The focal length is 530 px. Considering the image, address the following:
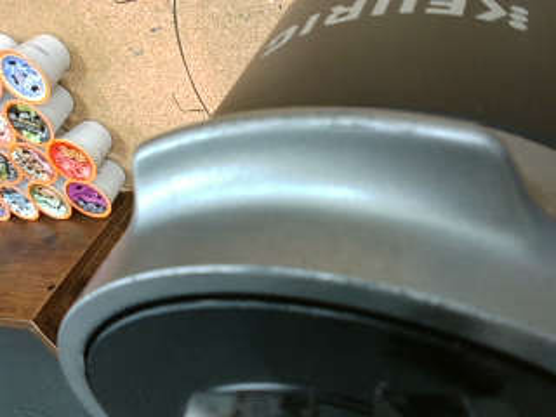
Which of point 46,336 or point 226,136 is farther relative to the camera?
point 46,336

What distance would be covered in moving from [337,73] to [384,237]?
0.043 meters

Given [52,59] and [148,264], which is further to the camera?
[52,59]

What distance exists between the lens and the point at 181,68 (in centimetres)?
43.6

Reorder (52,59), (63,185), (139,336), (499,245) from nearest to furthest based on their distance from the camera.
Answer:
(499,245) < (139,336) < (52,59) < (63,185)

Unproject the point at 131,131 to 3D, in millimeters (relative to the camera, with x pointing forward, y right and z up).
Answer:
(505, -148, 72)

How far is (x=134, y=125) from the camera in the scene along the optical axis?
49.9cm

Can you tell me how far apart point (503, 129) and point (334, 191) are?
0.030 meters

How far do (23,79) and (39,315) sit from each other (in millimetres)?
201

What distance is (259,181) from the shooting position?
6.7cm

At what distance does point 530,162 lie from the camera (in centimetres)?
7.2

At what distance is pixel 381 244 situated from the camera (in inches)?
2.37

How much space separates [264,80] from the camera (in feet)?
0.350

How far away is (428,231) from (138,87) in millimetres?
443

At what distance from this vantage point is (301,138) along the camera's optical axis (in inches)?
2.53

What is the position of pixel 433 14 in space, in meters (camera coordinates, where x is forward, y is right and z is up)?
(0.103, 0.028, 0.037)

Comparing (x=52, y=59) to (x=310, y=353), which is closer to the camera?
(x=310, y=353)

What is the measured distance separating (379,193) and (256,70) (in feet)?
0.211

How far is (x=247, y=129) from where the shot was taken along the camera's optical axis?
6.7cm

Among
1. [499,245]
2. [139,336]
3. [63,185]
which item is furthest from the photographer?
[63,185]

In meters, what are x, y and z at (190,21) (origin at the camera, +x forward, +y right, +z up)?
(0.403, -0.073, 0.140)

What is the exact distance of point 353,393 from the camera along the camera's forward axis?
2.91 inches

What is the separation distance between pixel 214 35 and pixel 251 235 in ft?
1.209
